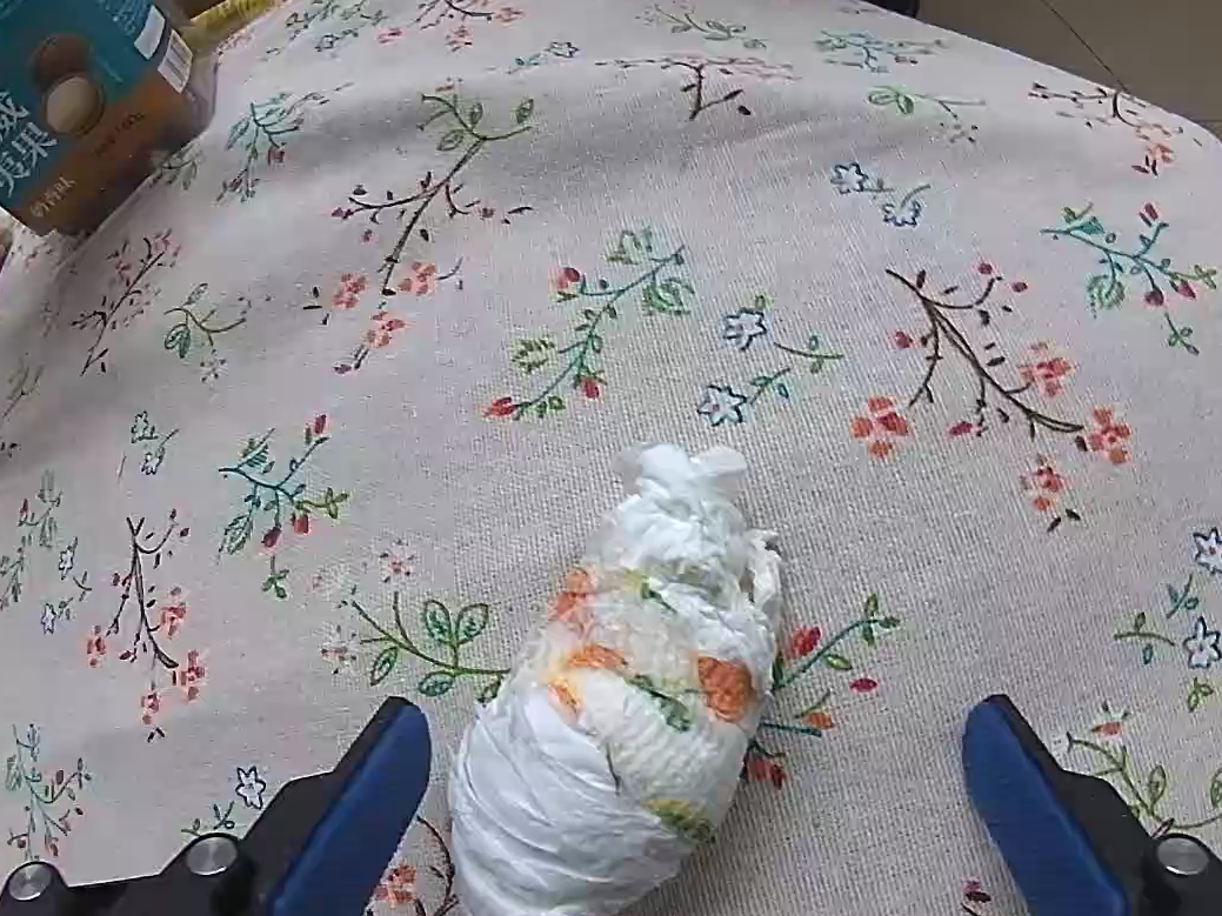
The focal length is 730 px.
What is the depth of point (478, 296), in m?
0.15
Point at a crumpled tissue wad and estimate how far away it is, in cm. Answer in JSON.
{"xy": [629, 711], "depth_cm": 9.3}
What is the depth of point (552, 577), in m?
0.13
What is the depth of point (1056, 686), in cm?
11.1
